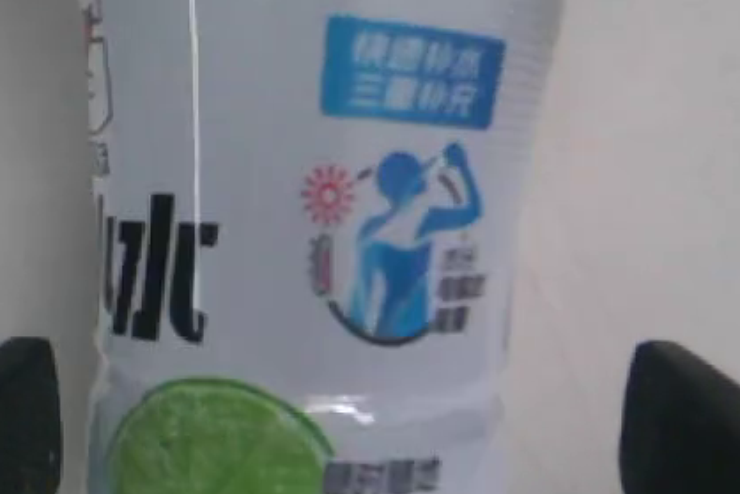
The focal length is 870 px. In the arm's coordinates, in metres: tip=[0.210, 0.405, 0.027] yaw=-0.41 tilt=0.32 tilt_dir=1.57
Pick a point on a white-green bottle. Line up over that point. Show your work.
White-green bottle: pixel (308, 213)
Spot straight below the gripper: (336, 392)
Offset right in the image ~ -0.002 m
Offset up in the image ~ 0.027 m
Image right, in the arm's axes = (cos(yaw), sin(yaw)) = (cos(-0.41), sin(-0.41)) = (0.917, -0.399)
Image up, in the arm's axes = (-sin(yaw), cos(yaw)) = (0.399, 0.917)
Move = offset right * image right + offset up * image up = -0.002 * (0.917, -0.399) + 0.027 * (0.399, 0.917) = (0.009, 0.026) m
Target = tip + move = (0.210, 0.405) + (0.009, 0.026) = (0.219, 0.431) m
Distance to move = sqrt(0.009**2 + 0.026**2) = 0.028 m
Lined up to begin with (within 0.02 m)? 0.028 >= 0.02, so no
